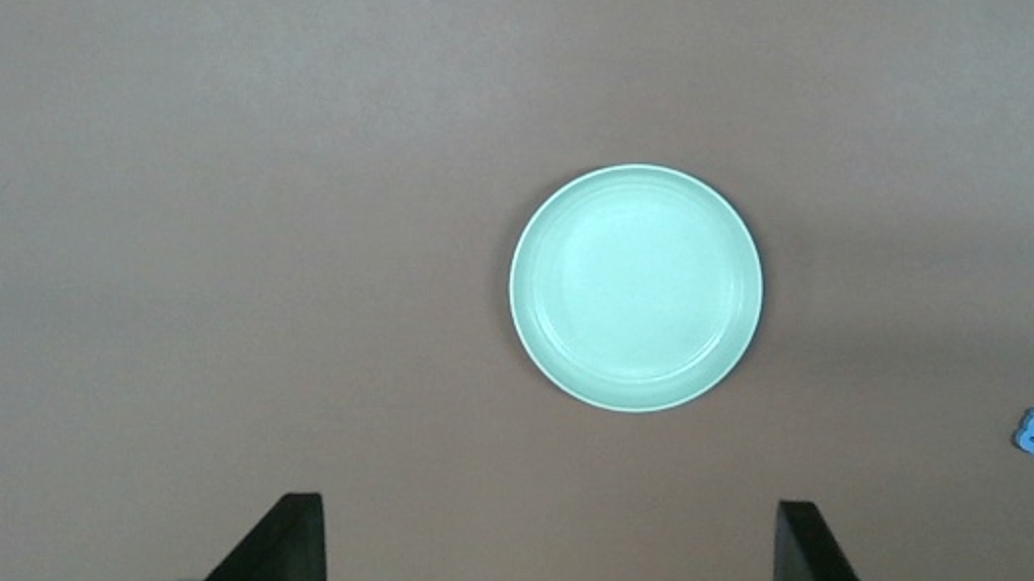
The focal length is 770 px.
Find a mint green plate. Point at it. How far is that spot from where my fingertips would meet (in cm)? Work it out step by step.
Where the fingertips would meet: at (551, 539), depth ≈ 16.4 cm
Mint green plate: at (635, 275), depth ≈ 62.6 cm
Forward = object depth - fingertip depth = 62.6 - 16.4 = 46.2 cm
Right of the fingertips ≈ 4.0 cm
Down from the fingertips ≈ -4.1 cm
Total distance = √(forward² + right² + down²) = √(46.2² + 4.0² + (-4.1)²) = 46.6 cm
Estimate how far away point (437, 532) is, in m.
0.667
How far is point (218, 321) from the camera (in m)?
0.641
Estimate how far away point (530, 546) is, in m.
0.668
